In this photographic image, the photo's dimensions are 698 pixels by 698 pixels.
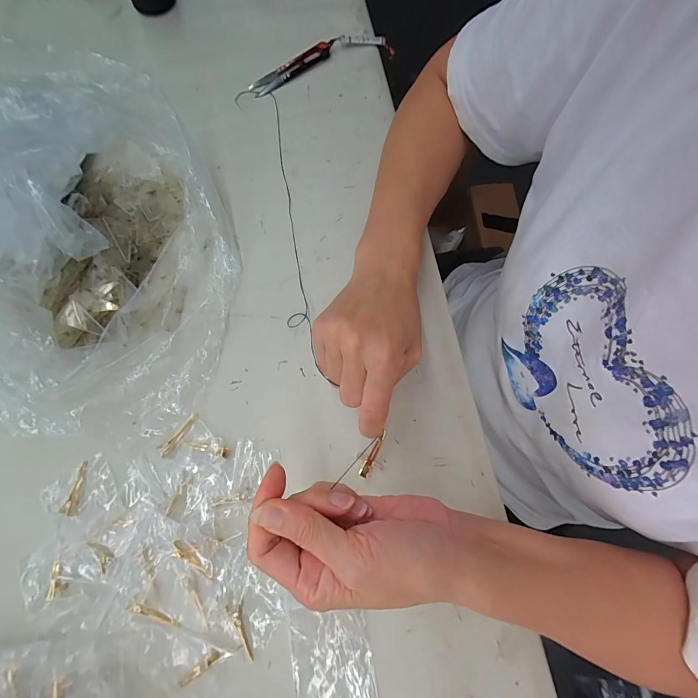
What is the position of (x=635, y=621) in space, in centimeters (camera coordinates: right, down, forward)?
(18.2, 17.2, 21.7)

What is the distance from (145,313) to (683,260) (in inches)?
15.97

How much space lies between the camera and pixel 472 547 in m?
0.204

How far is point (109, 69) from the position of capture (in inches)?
11.69

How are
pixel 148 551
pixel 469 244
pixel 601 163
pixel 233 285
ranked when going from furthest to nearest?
pixel 469 244 → pixel 233 285 → pixel 148 551 → pixel 601 163

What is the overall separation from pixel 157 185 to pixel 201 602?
0.400 metres

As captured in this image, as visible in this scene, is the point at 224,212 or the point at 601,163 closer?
the point at 601,163

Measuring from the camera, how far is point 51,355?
293 mm

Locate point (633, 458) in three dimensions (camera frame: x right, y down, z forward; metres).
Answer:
(0.174, 0.066, 0.209)

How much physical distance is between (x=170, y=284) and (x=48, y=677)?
324 mm

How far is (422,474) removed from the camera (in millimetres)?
294

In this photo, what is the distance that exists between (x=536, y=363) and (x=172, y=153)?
1.365ft

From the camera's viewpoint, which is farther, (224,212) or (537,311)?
(224,212)

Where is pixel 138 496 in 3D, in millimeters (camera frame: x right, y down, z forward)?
(-177, 124, 287)

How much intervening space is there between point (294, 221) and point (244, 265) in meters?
0.072

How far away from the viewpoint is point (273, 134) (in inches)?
15.84

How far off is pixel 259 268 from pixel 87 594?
0.315 metres

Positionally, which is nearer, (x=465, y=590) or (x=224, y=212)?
(x=465, y=590)

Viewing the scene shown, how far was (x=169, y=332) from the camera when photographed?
0.337m

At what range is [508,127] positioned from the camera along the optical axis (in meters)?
0.280

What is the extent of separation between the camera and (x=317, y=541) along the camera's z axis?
0.182 metres

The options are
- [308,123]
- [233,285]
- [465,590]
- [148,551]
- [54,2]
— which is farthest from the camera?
[54,2]

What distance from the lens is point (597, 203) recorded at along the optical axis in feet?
0.701
